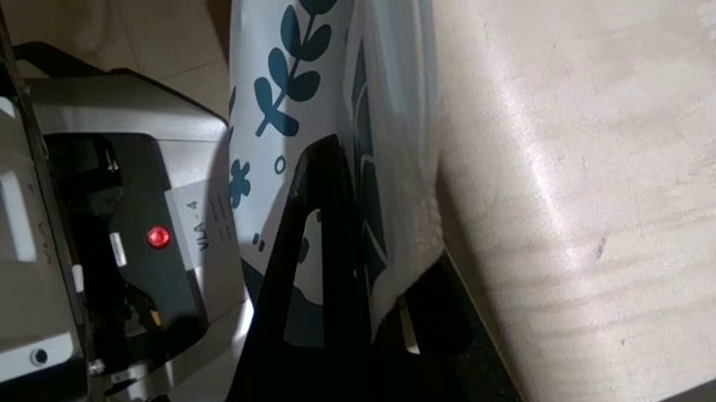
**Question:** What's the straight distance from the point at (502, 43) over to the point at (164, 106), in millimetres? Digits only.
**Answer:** 575

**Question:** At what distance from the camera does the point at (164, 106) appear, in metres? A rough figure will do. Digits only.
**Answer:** 0.78

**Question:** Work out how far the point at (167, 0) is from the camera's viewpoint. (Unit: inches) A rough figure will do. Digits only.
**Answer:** 42

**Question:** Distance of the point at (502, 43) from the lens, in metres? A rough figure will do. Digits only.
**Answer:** 0.29

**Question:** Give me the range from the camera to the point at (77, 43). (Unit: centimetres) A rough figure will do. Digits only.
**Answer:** 105

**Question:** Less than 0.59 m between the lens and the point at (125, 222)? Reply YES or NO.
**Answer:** NO.

